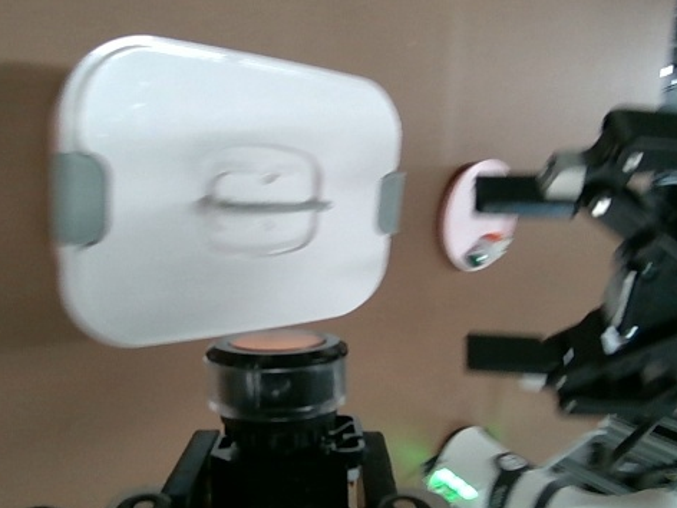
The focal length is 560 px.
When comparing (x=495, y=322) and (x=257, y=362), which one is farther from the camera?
(x=495, y=322)

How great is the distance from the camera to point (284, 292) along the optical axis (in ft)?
1.715

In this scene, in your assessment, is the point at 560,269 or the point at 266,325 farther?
the point at 560,269

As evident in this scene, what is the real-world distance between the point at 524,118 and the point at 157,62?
2.422ft

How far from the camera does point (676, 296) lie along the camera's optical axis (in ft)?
0.964

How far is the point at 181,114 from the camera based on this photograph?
42.3 centimetres

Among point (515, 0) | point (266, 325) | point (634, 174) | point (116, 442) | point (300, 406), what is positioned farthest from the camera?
point (515, 0)

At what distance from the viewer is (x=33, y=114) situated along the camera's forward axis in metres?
0.493

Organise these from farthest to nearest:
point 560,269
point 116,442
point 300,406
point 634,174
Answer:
point 560,269, point 116,442, point 634,174, point 300,406

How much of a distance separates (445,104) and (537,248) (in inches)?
15.84

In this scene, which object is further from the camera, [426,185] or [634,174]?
[426,185]

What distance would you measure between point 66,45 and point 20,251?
0.194m

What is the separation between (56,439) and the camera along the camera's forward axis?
1.844 ft

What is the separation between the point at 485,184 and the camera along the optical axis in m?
0.298

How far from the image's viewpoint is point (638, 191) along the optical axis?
11.41 inches

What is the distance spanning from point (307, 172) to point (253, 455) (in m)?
0.401

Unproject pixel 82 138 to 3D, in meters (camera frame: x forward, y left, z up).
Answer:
(0.380, 0.177, 0.080)

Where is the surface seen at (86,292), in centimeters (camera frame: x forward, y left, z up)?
(40.2, 18.5, -2.8)

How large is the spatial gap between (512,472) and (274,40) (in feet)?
2.558

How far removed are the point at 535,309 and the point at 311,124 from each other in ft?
2.612

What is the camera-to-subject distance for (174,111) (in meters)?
0.419

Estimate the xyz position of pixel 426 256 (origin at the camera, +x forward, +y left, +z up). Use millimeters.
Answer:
(882, -138, -4)

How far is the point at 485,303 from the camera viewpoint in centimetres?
101.7
